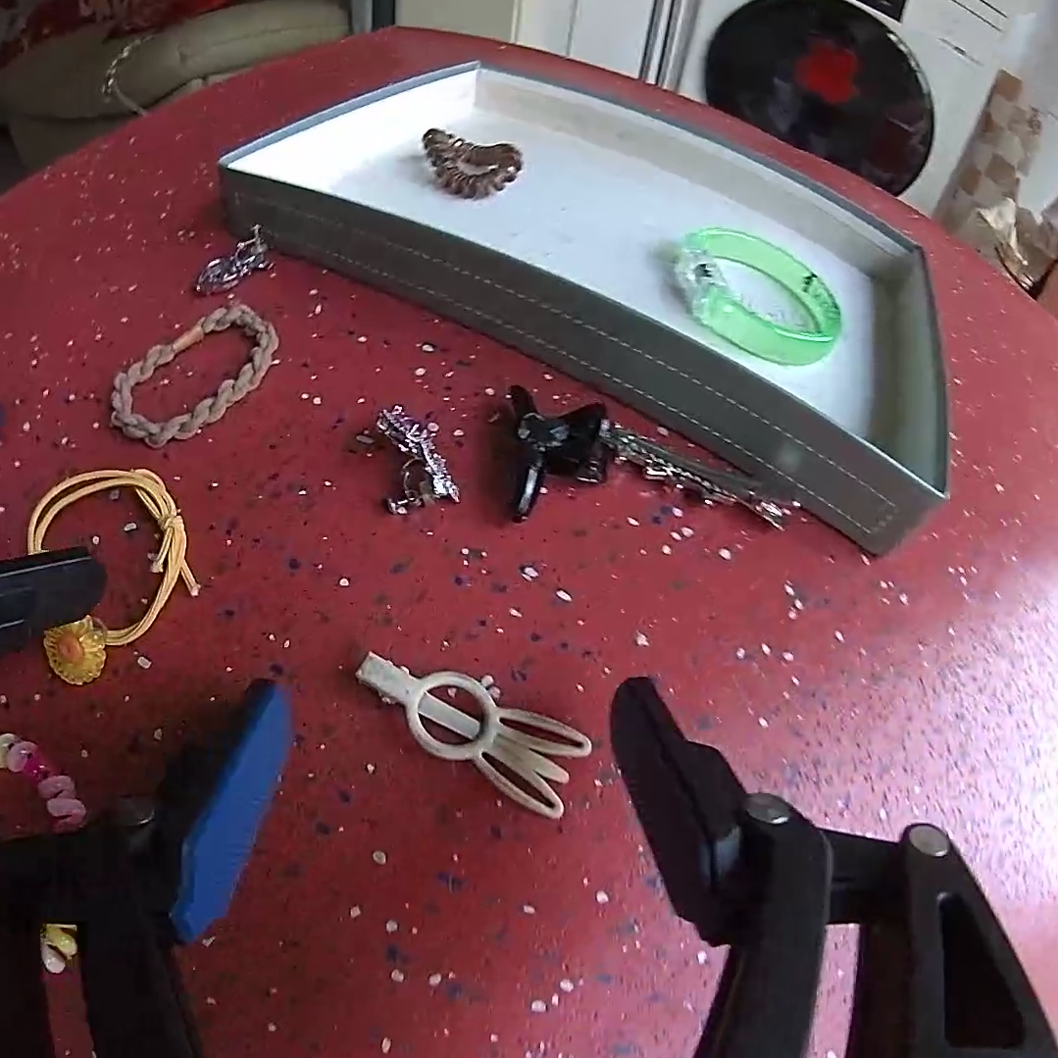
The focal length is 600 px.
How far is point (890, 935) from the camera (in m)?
0.050
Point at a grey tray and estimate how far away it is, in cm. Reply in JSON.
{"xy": [580, 294], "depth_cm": 16.2}
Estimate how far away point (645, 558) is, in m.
0.159
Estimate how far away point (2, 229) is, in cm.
25.6
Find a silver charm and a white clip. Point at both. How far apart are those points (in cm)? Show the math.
Silver charm: pixel (221, 273), depth ≈ 20.8 cm
White clip: pixel (493, 736), depth ≈ 12.7 cm
Difference across the image ≈ 17.7 cm
Depth difference = 20.8 - 12.7 = 8.1 cm
Straight-line distance = √(difference across the image² + depth difference²) = √(17.7² + 8.1²) = 19.5 cm
